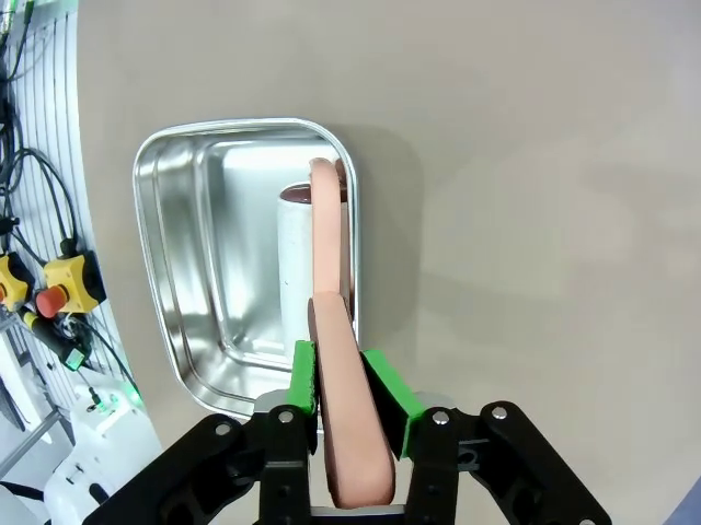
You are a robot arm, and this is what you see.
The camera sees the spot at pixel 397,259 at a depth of 23.9 cm.
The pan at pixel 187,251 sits 24.9 cm from the camera.
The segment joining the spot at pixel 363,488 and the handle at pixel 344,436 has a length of 1.6 cm.
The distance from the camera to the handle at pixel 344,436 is 10.4 cm.
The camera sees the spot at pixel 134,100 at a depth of 23.7 cm.
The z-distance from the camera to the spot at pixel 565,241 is 21.0 cm.
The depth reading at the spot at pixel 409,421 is 10.8 cm.
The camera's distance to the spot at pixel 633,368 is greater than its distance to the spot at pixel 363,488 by 13.5 cm.
